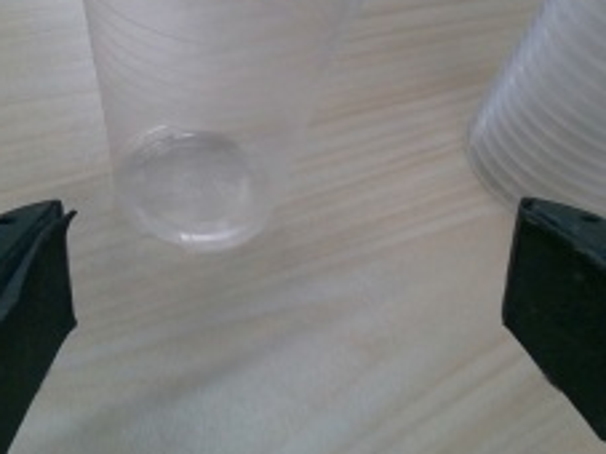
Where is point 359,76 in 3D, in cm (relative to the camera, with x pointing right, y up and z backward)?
(2.2, 6.1, -23.4)

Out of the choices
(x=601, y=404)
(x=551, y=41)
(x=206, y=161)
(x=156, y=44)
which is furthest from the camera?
(x=551, y=41)

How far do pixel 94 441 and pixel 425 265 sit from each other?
106mm

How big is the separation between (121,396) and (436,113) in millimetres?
158

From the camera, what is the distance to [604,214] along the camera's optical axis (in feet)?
0.613

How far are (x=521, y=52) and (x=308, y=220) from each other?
0.085m

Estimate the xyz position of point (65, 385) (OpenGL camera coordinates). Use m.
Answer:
(-0.057, -0.038, -0.134)

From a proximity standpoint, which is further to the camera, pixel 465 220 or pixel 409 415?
pixel 465 220

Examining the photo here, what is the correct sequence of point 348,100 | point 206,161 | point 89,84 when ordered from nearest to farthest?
point 206,161 → point 89,84 → point 348,100

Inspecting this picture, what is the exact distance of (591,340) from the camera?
7.4cm

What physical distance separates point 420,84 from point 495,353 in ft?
0.384

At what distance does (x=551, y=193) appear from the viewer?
18.9 cm

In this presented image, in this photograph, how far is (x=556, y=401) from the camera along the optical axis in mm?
164

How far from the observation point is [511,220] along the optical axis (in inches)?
7.98

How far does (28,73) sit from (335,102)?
0.113 meters

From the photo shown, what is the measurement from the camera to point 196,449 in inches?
5.24

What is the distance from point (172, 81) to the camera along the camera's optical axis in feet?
0.384

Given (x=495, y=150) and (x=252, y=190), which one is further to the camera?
(x=495, y=150)

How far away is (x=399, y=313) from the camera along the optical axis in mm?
169

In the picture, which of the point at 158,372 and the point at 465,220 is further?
the point at 465,220

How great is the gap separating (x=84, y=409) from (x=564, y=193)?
0.150m

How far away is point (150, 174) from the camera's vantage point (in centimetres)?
14.6

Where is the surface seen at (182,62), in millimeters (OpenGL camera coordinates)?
(-24, 33, -113)
